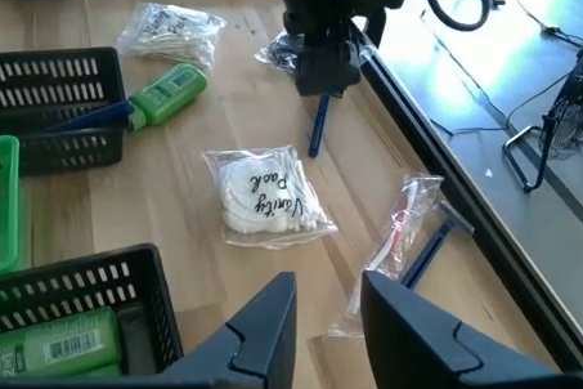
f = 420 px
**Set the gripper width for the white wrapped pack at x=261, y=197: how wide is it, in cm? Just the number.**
7.9

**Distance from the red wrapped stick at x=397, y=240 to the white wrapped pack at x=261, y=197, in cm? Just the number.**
12.3

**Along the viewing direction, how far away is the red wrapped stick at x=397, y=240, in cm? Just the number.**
36.3

